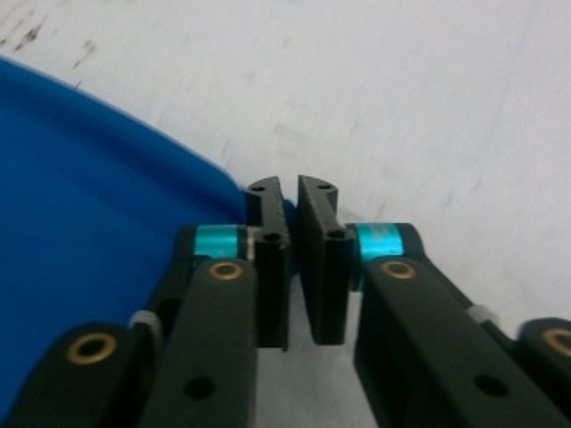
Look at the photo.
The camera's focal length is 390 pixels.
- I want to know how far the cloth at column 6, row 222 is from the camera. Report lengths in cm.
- Approximately 11.1 cm.
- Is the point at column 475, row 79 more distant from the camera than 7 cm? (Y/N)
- Y
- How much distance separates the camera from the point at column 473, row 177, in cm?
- Close to 12.7 cm.
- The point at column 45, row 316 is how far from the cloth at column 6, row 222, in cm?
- It's about 3.7 cm.
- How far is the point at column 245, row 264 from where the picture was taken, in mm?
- The camera is 73 mm from the point at column 245, row 264.
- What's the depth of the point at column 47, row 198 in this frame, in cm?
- The camera is 11.5 cm from the point at column 47, row 198.
